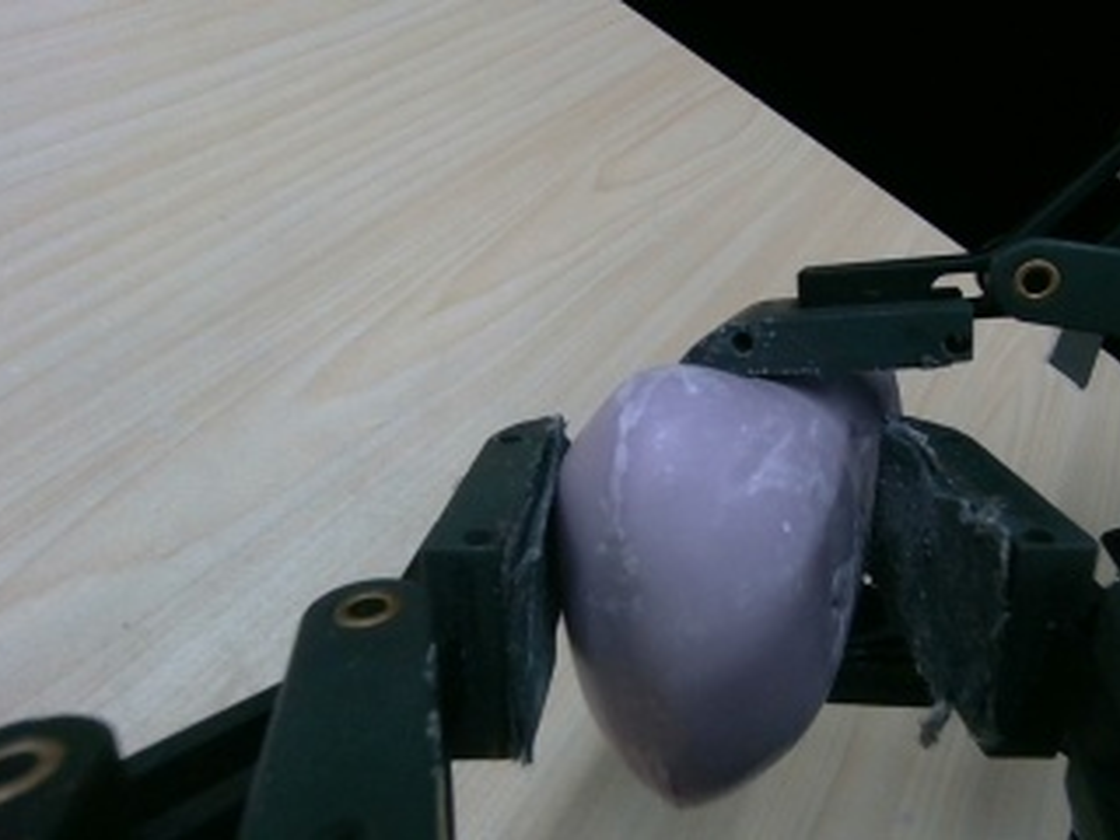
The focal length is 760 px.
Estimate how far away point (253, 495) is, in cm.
19.7
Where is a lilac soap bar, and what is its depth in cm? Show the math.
Location: (719, 467)
Opposite edges: (655, 790), (740, 379)
Apparent size = √((740 − 655)² + (790 − 379)²) = 420 px
Physical size ≈ 5.0 cm
Distance = focal length × physical size ÷ apparent size = 760 × 5.0 ÷ 420 = 9.0 cm
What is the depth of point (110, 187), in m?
0.233
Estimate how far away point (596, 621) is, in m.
0.077
